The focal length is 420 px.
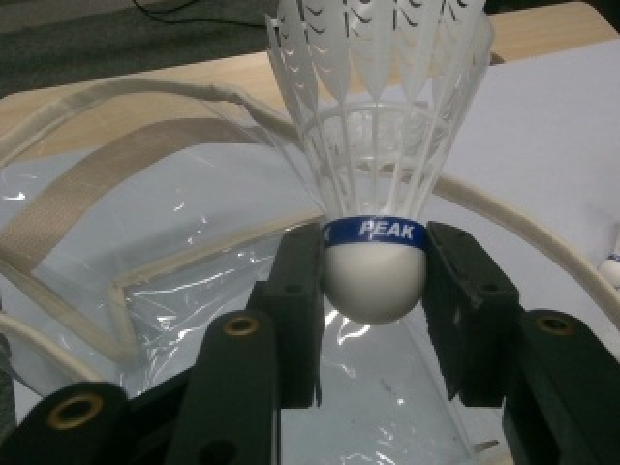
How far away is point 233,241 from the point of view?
0.353 metres

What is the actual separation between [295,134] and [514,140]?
356 millimetres

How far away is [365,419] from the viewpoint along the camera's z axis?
309 millimetres

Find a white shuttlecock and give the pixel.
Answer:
(376, 154)

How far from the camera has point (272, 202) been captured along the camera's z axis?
14.90 inches

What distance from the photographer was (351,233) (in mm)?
94

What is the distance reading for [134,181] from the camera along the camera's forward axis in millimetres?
373

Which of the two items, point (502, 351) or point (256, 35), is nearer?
point (502, 351)

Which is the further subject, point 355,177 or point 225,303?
point 225,303

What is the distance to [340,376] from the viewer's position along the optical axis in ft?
1.052

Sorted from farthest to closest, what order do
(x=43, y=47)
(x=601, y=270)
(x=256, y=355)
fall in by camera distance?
(x=43, y=47), (x=601, y=270), (x=256, y=355)

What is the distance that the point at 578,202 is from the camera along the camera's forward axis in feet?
1.381

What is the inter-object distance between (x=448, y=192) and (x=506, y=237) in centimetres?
25.6

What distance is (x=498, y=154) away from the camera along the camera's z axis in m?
0.436

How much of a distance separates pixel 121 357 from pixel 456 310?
26.3 centimetres

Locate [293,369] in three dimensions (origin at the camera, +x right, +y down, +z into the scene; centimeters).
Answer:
(-0.3, 2.5, 7.7)

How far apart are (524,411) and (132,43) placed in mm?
1510

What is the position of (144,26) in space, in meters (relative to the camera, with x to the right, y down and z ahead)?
(-0.524, -0.655, 1.358)
